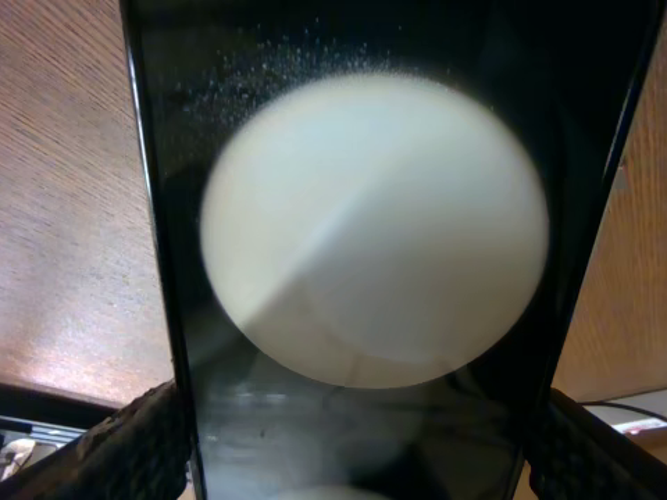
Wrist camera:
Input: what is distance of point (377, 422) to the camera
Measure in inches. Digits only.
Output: 3.5
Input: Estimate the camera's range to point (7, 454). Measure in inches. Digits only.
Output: 14.9
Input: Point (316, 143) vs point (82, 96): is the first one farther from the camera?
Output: No
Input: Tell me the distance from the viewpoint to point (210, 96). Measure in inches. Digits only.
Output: 2.6
